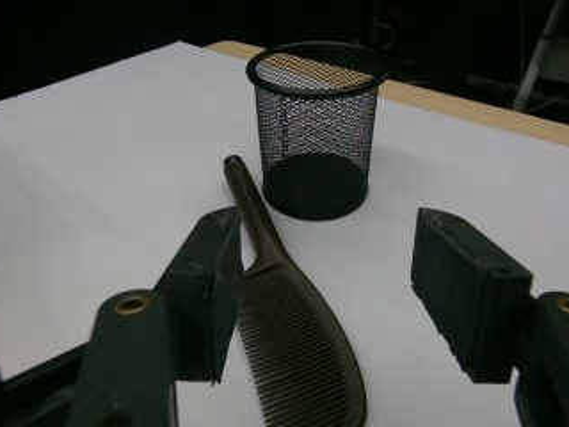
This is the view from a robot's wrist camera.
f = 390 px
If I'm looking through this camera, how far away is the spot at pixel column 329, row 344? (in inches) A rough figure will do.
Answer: 8 inches
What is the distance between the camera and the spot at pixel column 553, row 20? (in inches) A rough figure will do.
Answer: 49 inches
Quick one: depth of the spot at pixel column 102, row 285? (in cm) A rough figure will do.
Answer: 24 centimetres
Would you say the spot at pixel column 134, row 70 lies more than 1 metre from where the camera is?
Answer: no
